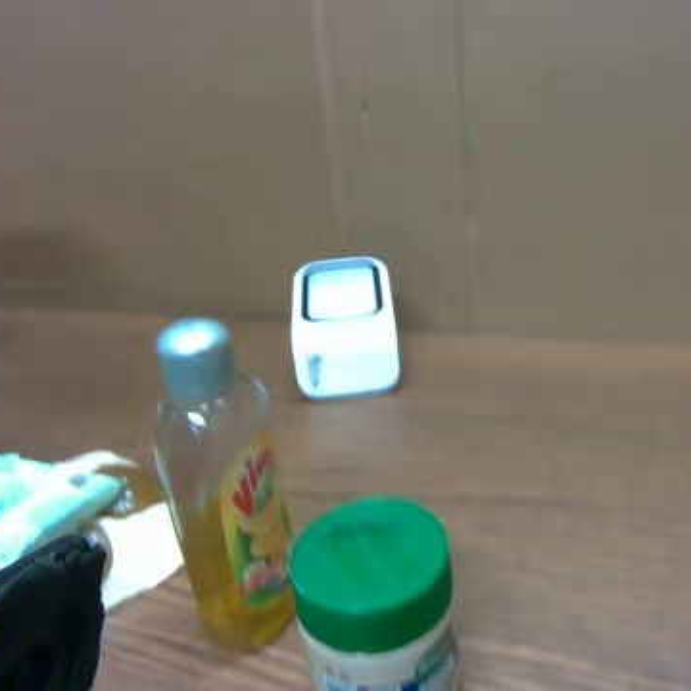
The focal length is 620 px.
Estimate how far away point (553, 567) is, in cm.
34.7
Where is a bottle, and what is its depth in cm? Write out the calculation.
Pixel: (214, 434)
Edge pixels: (166, 492), (275, 474)
Span in the image = √((275 - 166)² + (492 - 474)²) = 110 px
Real span ≈ 4.9 cm
Distance from the camera = focal length × real span / span in the image = 620 × 4.9 / 110 = 27.6 cm
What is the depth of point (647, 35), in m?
0.50
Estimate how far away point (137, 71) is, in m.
0.67
